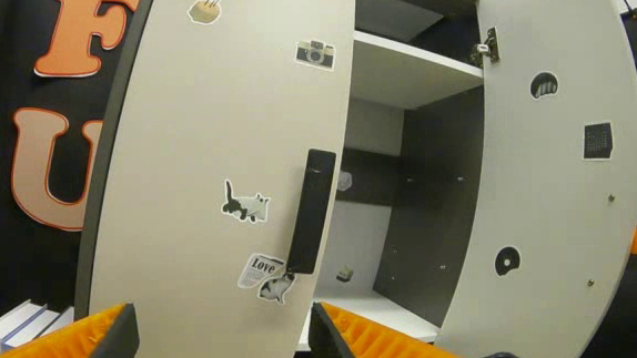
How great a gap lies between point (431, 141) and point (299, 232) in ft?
1.334

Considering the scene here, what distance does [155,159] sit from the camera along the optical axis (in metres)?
0.341

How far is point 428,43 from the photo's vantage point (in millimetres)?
678

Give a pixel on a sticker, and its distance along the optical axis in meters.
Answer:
(260, 270), 0.389 meters

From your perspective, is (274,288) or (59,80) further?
(59,80)

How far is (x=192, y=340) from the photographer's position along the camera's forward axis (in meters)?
0.374

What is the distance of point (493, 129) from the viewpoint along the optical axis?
485 millimetres

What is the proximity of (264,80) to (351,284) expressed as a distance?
1.856 feet

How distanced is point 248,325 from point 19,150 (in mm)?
729

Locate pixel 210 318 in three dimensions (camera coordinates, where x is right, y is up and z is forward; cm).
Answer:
(-11.6, -19.2, 37.7)

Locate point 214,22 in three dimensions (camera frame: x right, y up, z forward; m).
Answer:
(-0.113, 0.205, 0.359)

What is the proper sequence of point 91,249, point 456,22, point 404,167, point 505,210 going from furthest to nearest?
point 404,167
point 456,22
point 505,210
point 91,249

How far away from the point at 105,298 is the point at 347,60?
17.06 inches

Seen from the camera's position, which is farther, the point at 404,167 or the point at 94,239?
the point at 404,167

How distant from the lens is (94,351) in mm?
90

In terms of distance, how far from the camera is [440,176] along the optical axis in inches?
24.46

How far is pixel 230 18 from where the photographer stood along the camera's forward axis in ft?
1.201

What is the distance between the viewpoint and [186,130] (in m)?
0.352
